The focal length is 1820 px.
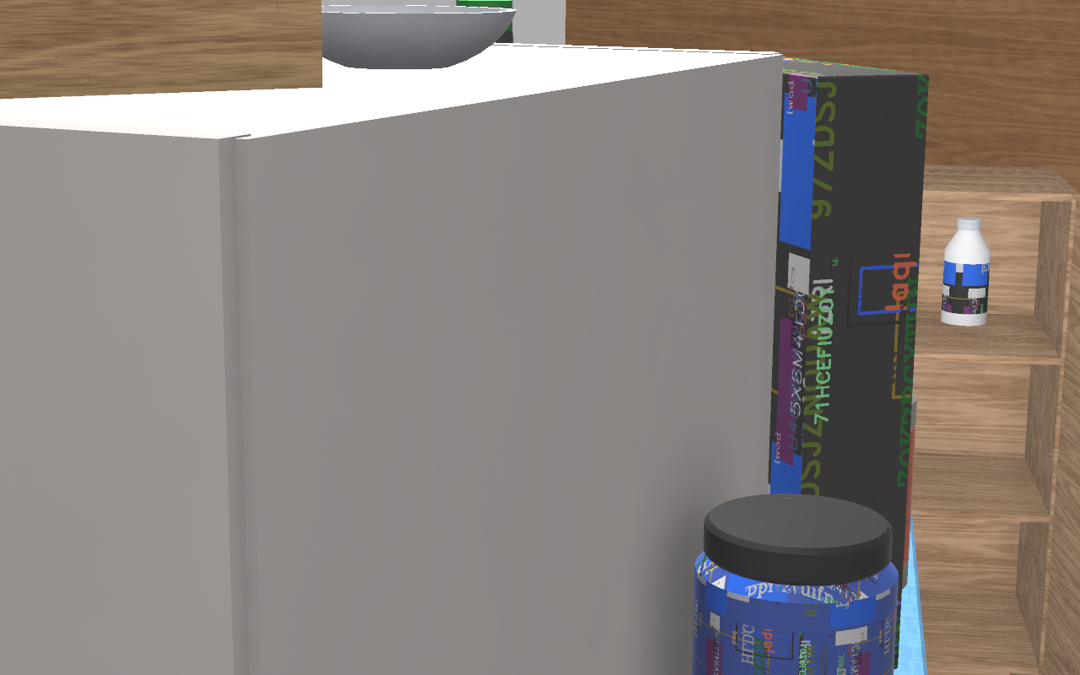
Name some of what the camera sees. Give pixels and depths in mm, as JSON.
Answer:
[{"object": "bowl", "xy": [409, 35], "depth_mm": 647}]

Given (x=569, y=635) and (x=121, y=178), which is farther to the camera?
(x=569, y=635)

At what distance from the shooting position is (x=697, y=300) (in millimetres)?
719

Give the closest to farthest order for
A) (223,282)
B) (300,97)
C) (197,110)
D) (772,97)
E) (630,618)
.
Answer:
(223,282) < (197,110) < (300,97) < (630,618) < (772,97)

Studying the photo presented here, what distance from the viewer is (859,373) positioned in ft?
2.741

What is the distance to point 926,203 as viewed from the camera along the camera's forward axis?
237.1 cm

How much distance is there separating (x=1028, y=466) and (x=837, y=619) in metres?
1.781

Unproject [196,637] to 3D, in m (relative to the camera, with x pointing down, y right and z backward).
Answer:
(0.075, -0.086, -0.453)

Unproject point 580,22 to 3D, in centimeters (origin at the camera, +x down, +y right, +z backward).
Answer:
(-109.8, 14.0, -634.1)

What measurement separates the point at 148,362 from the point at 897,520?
499 millimetres

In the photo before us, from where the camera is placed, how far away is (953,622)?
2361 mm

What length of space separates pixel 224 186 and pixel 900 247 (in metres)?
0.469

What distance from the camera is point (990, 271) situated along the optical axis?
2377mm

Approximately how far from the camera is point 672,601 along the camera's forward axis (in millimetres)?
727

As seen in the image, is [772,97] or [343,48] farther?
[772,97]

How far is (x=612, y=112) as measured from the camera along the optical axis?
2.045ft

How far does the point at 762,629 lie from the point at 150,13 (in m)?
0.319

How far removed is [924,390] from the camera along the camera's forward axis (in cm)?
242.2
